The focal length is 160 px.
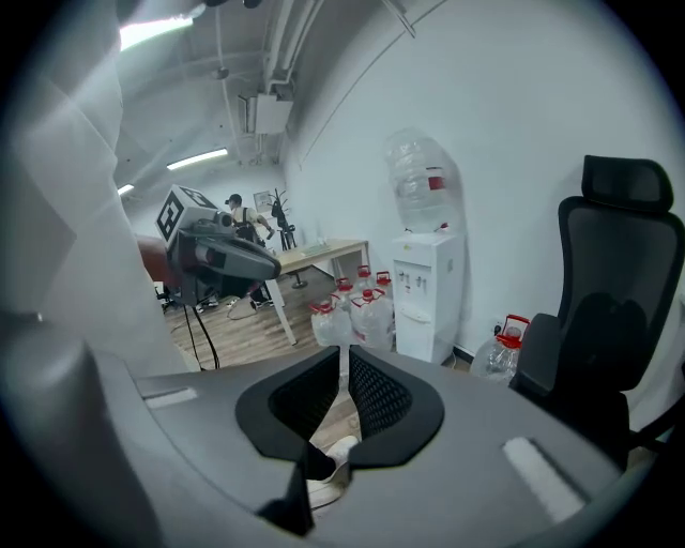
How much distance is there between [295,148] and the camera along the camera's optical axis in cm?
268.2

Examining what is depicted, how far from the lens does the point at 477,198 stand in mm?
596

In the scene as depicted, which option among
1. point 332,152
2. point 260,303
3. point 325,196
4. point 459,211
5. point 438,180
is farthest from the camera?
point 260,303

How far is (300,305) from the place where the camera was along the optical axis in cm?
217.7

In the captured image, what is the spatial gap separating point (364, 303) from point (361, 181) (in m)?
1.07

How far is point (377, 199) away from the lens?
1.25 metres

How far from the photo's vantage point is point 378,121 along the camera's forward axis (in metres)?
0.93

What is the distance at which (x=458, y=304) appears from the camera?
82.0cm

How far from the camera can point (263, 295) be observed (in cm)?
244.4

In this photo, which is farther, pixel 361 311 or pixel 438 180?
pixel 361 311

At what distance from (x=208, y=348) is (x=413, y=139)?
2.56 metres

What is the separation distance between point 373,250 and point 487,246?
1.00 meters

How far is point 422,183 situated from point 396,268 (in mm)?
447

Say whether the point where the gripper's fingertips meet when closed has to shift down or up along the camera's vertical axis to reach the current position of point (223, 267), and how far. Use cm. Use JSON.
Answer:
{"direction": "up", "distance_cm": 5.6}

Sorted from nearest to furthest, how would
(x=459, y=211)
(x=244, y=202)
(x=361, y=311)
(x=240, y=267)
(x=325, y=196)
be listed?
1. (x=240, y=267)
2. (x=459, y=211)
3. (x=361, y=311)
4. (x=325, y=196)
5. (x=244, y=202)

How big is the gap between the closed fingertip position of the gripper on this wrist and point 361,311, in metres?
0.94

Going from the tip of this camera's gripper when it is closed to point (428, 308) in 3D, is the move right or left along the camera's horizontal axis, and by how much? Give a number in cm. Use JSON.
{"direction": "right", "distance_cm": 43.5}

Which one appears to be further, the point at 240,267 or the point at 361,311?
the point at 361,311

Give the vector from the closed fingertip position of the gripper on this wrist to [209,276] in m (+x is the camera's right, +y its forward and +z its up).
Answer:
(-0.183, 0.086, 0.043)

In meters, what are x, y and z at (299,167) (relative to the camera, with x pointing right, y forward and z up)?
(-0.848, 2.769, 1.969)

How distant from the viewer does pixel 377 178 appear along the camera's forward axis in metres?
1.17

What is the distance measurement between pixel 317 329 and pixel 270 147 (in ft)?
15.30

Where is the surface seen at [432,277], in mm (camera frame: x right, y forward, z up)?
(398, 665, -36)

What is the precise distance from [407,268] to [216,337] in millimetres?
2268

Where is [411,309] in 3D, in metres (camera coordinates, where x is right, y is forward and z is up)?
(0.384, 0.857, -0.227)

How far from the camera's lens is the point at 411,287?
2.710 feet

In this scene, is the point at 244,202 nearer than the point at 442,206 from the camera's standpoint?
No
